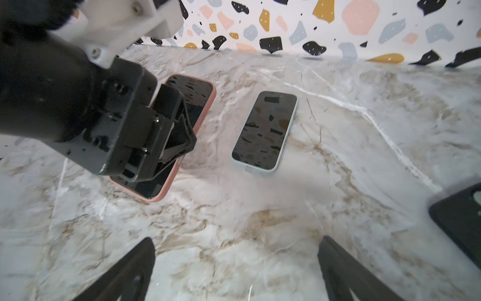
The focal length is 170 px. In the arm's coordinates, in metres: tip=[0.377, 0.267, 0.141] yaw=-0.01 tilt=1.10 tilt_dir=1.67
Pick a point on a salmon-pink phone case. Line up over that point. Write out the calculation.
Salmon-pink phone case: at (169, 181)
Where the gripper would land: (258, 262)
Error right in the picture ≈ -0.079 m
Error up in the picture ≈ 0.063 m
Picture right, in the arm's axes = (cos(yaw), sin(yaw)) = (cos(-0.01), sin(-0.01)) = (1.000, -0.010)
Picture up, in the arm's axes = (-sin(yaw), cos(yaw)) = (0.010, 1.000)
Move = error right × picture right + error up × picture up = -0.079 × (1.000, -0.010) + 0.063 × (0.010, 1.000) = (-0.078, 0.064) m
Target = tip + move = (0.377, 0.267) + (-0.078, 0.064) = (0.299, 0.331) m
Distance to move = √((-0.078)² + 0.064²) = 0.101 m
Lined up before moving (within 0.02 m)? 0.101 ≥ 0.02, so no
